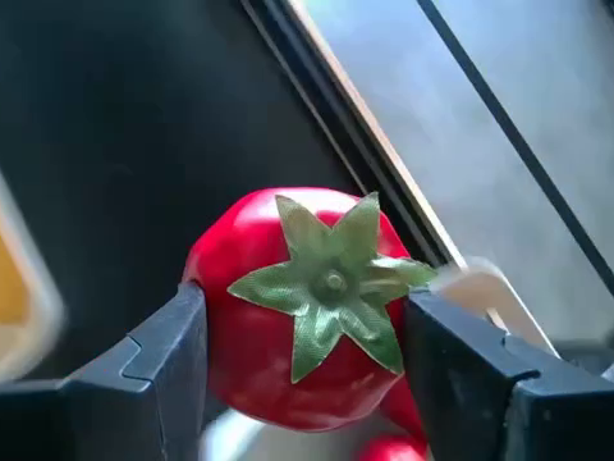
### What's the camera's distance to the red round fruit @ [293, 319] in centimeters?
9.9 cm.

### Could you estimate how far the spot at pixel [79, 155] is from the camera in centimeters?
25.0 cm.

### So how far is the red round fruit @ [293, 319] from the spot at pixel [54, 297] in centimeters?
18.9 cm.

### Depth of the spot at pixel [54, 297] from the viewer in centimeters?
22.5 cm.

